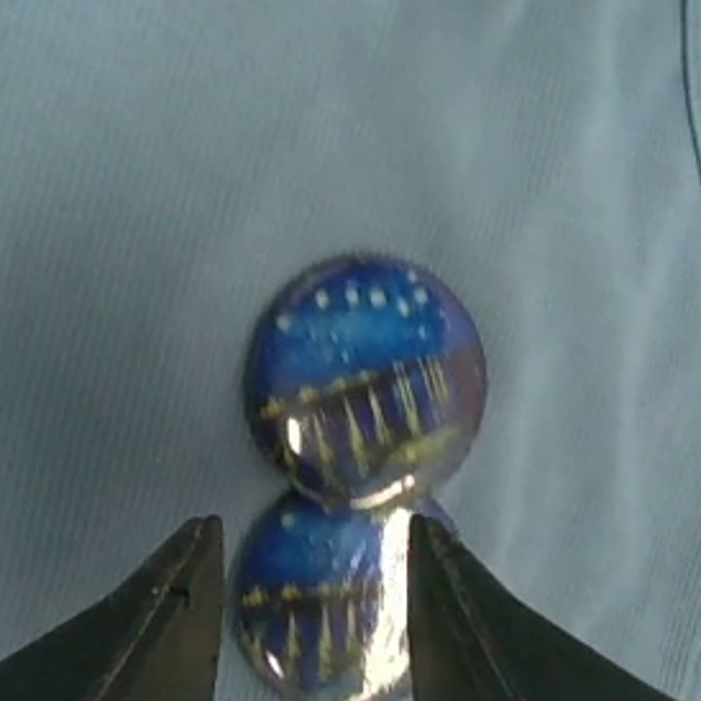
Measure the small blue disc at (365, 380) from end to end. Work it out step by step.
Real span ≈ 4.3 cm
Endpoints: (365, 257), (365, 507)
Apparent span = 507 - 257 = 250 px
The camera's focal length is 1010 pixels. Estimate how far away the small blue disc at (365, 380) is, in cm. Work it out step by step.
Depth = focal length * real span / apparent span = 1010 * 4.3 / 250 = 17.4 cm
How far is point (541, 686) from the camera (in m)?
0.08
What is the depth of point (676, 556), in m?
0.22
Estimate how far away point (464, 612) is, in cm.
10.3
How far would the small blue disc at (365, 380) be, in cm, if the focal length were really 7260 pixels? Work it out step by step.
Depth = focal length * real span / apparent span = 7260 * 4.3 / 250 = 124.9 cm
